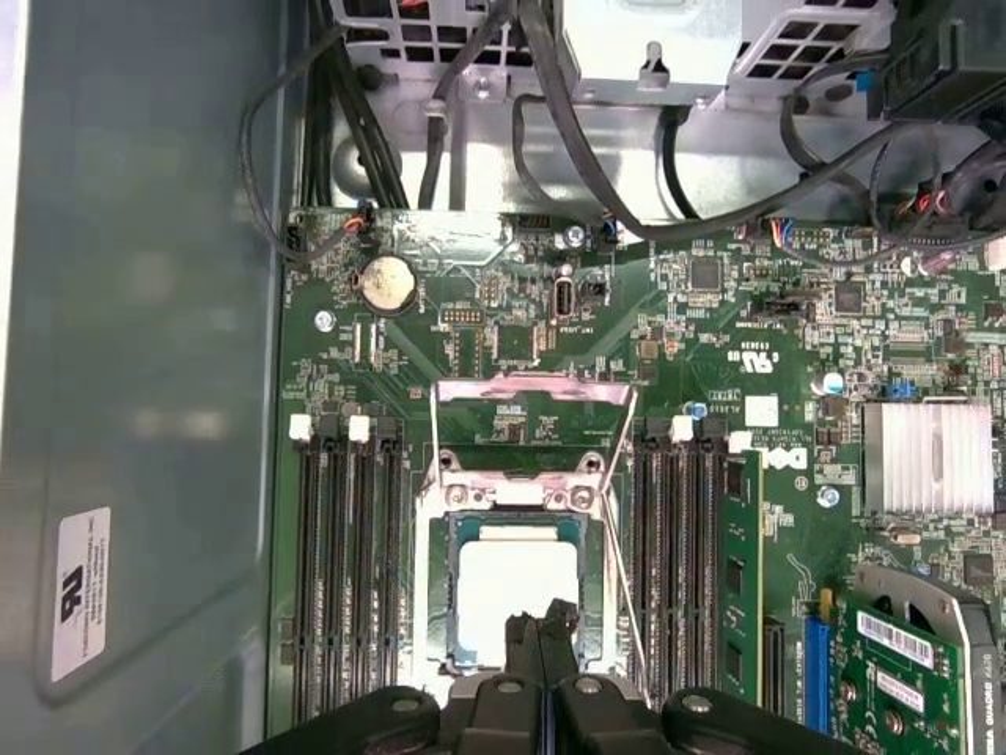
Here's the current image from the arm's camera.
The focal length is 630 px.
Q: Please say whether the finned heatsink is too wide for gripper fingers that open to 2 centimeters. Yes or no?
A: yes
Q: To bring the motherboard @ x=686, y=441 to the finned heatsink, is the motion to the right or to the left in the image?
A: right
